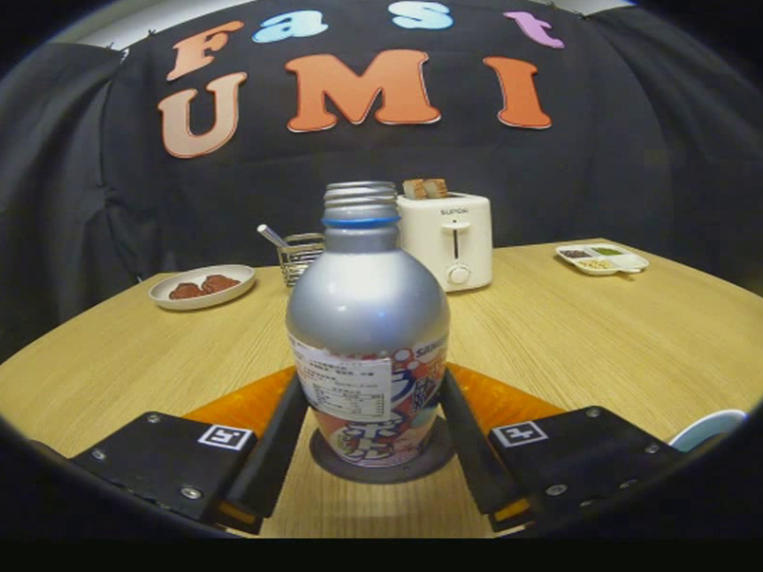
Looking through the camera, the bottle is about 96 millimetres away.
The bottle has a width of 57 millimetres.
